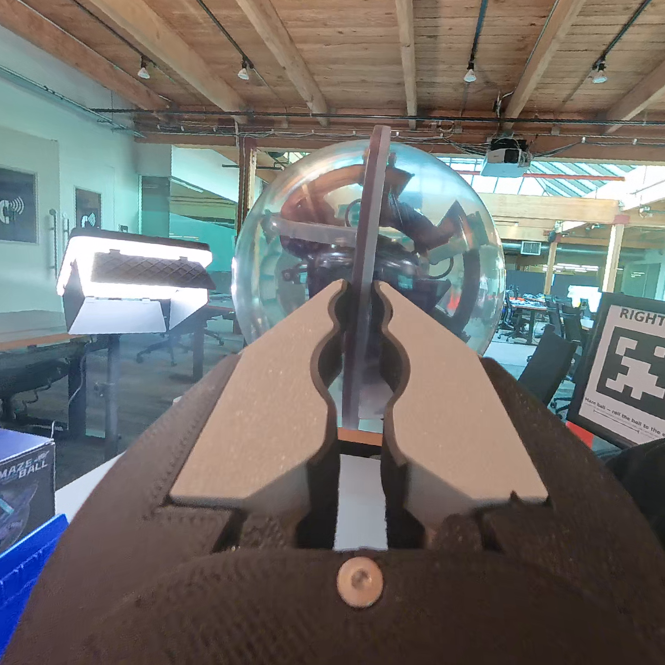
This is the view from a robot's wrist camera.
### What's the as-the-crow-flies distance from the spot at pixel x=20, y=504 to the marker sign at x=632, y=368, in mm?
About 1061 mm.

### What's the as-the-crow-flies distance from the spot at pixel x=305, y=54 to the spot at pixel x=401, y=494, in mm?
About 5052 mm.

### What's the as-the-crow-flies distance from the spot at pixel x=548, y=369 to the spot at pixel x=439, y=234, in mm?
About 1234 mm.

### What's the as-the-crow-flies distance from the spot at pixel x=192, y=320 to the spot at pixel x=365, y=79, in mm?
About 3443 mm.

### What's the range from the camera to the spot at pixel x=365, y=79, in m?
About 4.452 m.

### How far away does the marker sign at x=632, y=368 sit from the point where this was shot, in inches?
About 29.2 in.

